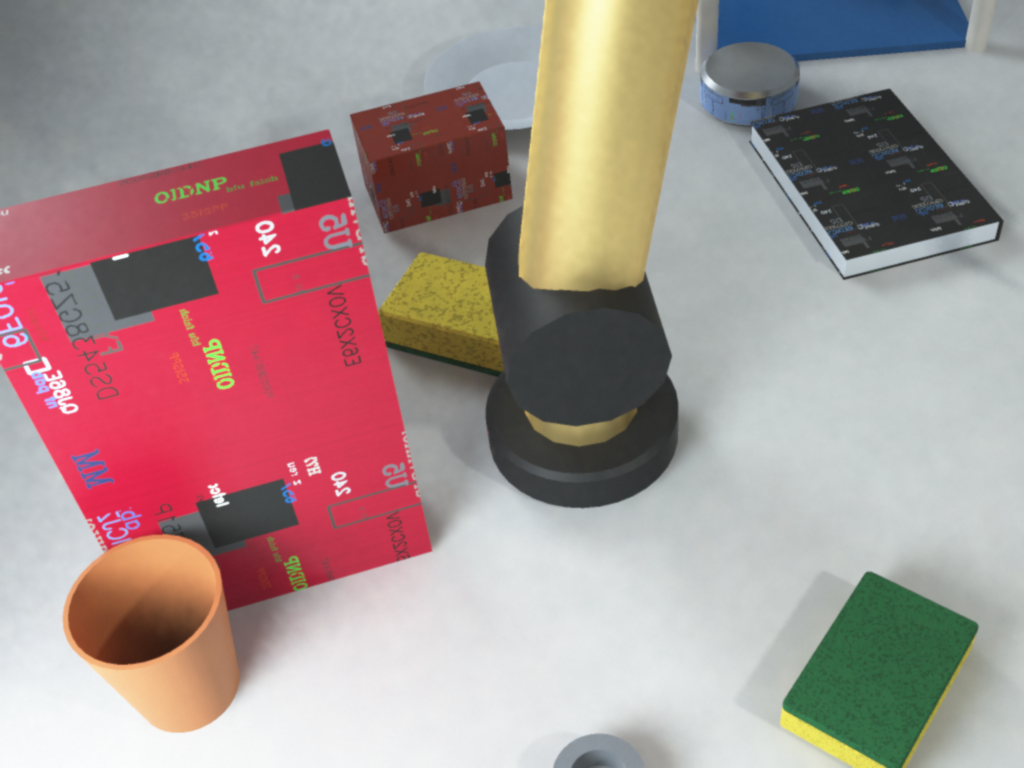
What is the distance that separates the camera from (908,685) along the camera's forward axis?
0.70 metres

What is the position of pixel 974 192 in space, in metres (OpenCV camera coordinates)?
(0.358, -0.148, 0.985)

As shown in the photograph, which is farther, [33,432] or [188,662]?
[33,432]

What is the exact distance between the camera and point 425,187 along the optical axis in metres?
1.02

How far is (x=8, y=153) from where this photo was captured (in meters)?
1.17

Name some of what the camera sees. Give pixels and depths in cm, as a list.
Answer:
- can [749, 82]: 108.6 cm
- book [872, 184]: 100.2 cm

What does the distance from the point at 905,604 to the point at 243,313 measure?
1.343ft

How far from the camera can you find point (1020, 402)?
865 mm

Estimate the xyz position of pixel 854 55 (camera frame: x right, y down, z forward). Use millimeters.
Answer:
(312, -299, 1158)

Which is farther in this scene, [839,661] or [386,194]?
[386,194]

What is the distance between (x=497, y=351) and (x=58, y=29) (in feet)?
2.32

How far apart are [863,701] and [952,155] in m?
0.53

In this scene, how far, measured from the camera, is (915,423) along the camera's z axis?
860mm

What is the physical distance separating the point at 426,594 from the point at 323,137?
0.30 metres

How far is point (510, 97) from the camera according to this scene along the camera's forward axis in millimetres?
1156

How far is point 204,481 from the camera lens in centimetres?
71.7

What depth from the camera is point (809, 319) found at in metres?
0.94

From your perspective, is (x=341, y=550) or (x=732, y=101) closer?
(x=341, y=550)
